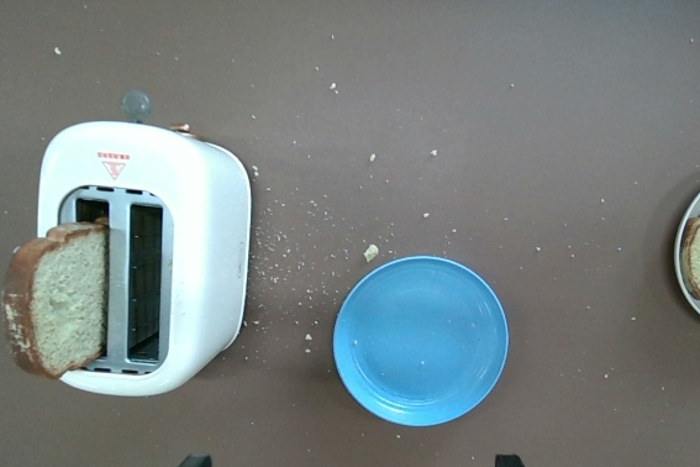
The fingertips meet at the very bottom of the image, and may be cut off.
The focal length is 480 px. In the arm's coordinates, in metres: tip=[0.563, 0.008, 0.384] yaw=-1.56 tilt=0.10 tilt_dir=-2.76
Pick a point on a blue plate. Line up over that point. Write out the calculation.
Blue plate: at (421, 329)
Going straight down, the gripper lands at: (364, 282)
Error right in the picture: about 0.065 m
Error up in the picture: about -0.061 m
Picture right, in the arm's axes = (cos(yaw), sin(yaw)) = (cos(-1.56), sin(-1.56)) = (0.011, -1.000)
Picture up, in the arm's axes = (-sin(yaw), cos(yaw)) = (1.000, 0.011)
Move = error right * picture right + error up * picture up = 0.065 * (0.011, -1.000) + (-0.061) * (1.000, 0.011) = (-0.060, -0.066) m
New position = tip + move = (0.563, 0.008) + (-0.060, -0.066) = (0.503, -0.058) m
Distance to move = sqrt((-0.060)^2 + (-0.066)^2) = 0.089 m
Already lined up (within 0.02 m)? 0.089 >= 0.02, so no
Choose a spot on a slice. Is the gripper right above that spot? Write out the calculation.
Slice: at (56, 278)
Going straight down, the gripper lands at: (364, 282)
Error right in the picture: about -0.211 m
Error up in the picture: about 0.040 m
Picture right, in the arm's axes = (cos(yaw), sin(yaw)) = (cos(-1.56), sin(-1.56)) = (0.011, -1.000)
Picture up, in the arm's axes = (-sin(yaw), cos(yaw)) = (1.000, 0.011)
Move = error right * picture right + error up * picture up = -0.211 * (0.011, -1.000) + 0.040 * (1.000, 0.011) = (0.038, 0.211) m
New position = tip + move = (0.563, 0.008) + (0.038, 0.211) = (0.601, 0.219) m
Distance to move = sqrt(0.038^2 + 0.211^2) = 0.214 m
Lined up (within 0.02 m)? 0.214 >= 0.02, so no
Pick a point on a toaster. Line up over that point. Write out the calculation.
Toaster: at (172, 192)
Going straight down, the gripper lands at: (364, 282)
Error right in the picture: about -0.144 m
Error up in the picture: about 0.099 m
Picture right, in the arm's axes = (cos(yaw), sin(yaw)) = (cos(-1.56), sin(-1.56)) = (0.011, -1.000)
Picture up, in the arm's axes = (-sin(yaw), cos(yaw)) = (1.000, 0.011)
Move = error right * picture right + error up * picture up = -0.144 * (0.011, -1.000) + 0.099 * (1.000, 0.011) = (0.097, 0.145) m
New position = tip + move = (0.563, 0.008) + (0.097, 0.145) = (0.660, 0.153) m
Distance to move = sqrt(0.097^2 + 0.145^2) = 0.174 m
Already lined up (within 0.02 m)? 0.174 >= 0.02, so no
